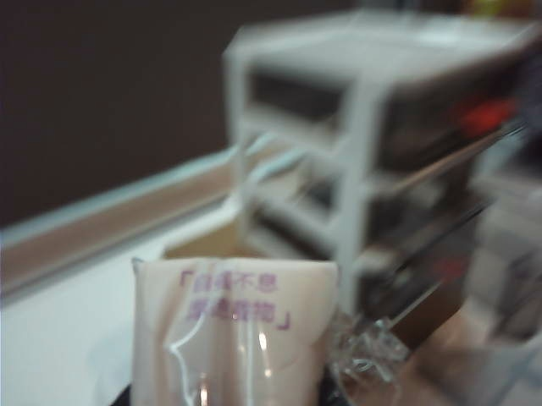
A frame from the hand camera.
Operator: the depth at the point at (201, 19), in m? Just the number.
Robot: 0.587
Operator: Give me the range from the camera to the point at (313, 128). I need it in m. Just the number.
Robot: 0.248
Operator: What's the straight distance from the point at (123, 24) over to the point at (13, 85), in m? Just the number.
Robot: 0.159
Operator: Along the viewing direction, how far away is the point at (123, 24), in m? Just the number.
Robot: 0.524
Operator: distance the point at (10, 378) and the point at (222, 146)
I need it in m. Just the number.
Robot: 0.470
Operator: Which one is closer to the lens, the point at (13, 85) or the point at (10, 378), in this image?
Robot: point at (10, 378)
Operator: Depth ordering question: the point at (506, 250) in front of the point at (222, 146) relative to the camera?
Robot: yes
